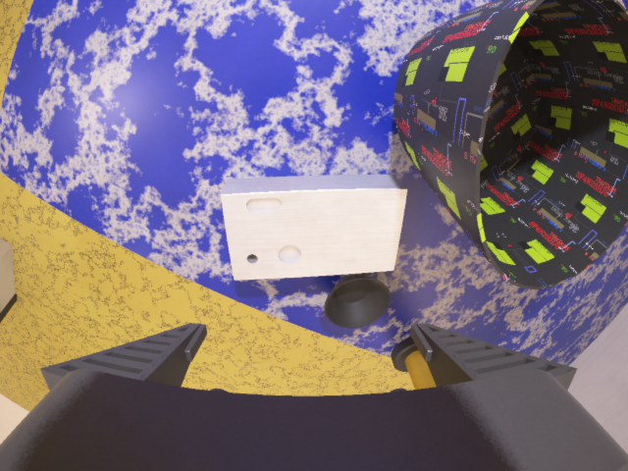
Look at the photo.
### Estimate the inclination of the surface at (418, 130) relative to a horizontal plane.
about 84 degrees

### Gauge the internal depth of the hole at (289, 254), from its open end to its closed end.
about 0.7 cm

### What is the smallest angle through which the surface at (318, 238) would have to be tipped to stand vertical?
about 90 degrees

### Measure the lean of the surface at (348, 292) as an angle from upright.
about 90 degrees

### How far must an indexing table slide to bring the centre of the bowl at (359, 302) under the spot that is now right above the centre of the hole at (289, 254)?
about 11.7 cm

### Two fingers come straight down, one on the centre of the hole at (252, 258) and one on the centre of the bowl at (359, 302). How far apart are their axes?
about 14.5 cm

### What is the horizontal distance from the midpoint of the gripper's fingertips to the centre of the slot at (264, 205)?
about 3.8 cm

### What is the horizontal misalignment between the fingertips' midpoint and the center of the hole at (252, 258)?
about 9.8 cm

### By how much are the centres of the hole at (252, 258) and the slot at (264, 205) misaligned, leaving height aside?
about 6.2 cm

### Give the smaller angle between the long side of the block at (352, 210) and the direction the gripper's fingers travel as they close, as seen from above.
about 0 degrees

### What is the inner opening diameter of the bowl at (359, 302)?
about 8.1 cm

